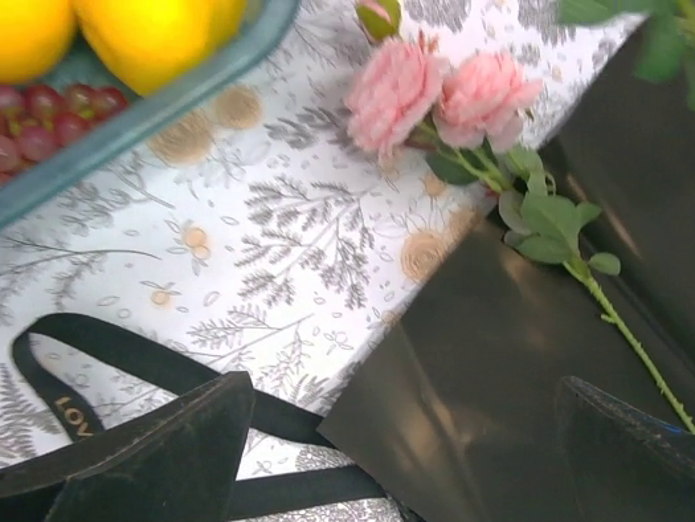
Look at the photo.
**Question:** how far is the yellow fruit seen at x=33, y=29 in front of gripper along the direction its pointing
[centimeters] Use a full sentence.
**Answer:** The gripper's remaining advance to be level with the yellow fruit seen at x=33, y=29 is 18.7 centimeters.

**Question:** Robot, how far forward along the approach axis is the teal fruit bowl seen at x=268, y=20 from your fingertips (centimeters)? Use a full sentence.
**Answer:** Counting only the direction the gripper points, the teal fruit bowl seen at x=268, y=20 is ahead of the jaw tips by 19.9 centimeters.

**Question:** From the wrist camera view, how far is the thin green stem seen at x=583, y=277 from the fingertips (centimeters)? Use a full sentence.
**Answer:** From the end effector fingertips to the thin green stem seen at x=583, y=277 it is 30.1 centimeters.

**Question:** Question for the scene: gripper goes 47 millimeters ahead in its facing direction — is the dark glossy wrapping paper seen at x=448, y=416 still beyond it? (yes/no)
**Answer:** yes

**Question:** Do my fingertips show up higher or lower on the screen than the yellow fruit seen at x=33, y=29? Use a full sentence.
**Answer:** The fingertips are lower in the photo.

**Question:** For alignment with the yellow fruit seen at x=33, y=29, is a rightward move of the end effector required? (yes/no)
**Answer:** no

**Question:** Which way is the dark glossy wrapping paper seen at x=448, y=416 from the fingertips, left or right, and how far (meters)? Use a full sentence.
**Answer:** Laterally, the dark glossy wrapping paper seen at x=448, y=416 lies away from the gripper tips by 0.031 meters right.

